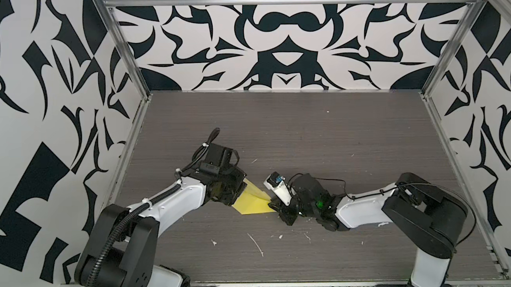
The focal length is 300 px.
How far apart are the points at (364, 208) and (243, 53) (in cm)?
76.9
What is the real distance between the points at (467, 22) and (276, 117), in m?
0.749
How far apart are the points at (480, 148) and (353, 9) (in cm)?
62.4
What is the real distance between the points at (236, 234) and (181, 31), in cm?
72.3
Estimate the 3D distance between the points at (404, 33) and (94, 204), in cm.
120.5
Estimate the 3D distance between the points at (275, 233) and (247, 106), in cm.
56.5
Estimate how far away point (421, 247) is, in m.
0.512
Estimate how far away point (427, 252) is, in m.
0.512
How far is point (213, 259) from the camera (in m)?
0.831
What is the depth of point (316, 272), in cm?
80.7
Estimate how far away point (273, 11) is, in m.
1.024
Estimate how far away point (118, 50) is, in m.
1.091
